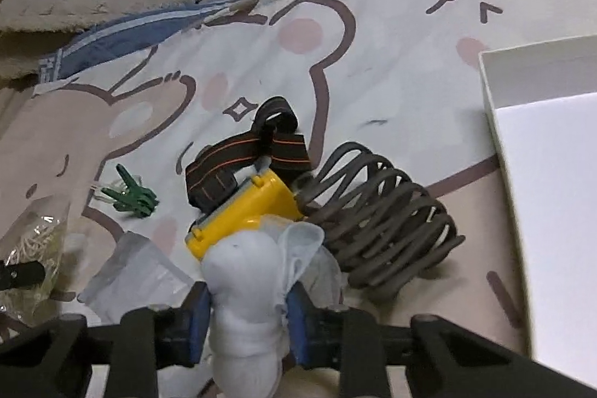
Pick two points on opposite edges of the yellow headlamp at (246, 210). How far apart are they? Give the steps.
Physical size ≈ 7.2 cm
Edges: (188, 236), (291, 191)
Size in the image = √((291 - 188)² + (236 - 191)²) = 112 px
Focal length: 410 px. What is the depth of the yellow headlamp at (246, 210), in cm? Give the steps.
Depth = focal length · physical size / size in the image = 410 · 7.2 / 112 = 26.4 cm
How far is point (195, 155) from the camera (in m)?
0.37
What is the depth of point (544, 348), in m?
0.15
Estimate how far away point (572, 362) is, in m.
0.14
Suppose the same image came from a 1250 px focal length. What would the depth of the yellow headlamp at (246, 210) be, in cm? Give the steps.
Depth = focal length · physical size / size in the image = 1250 · 7.2 / 112 = 80.4 cm
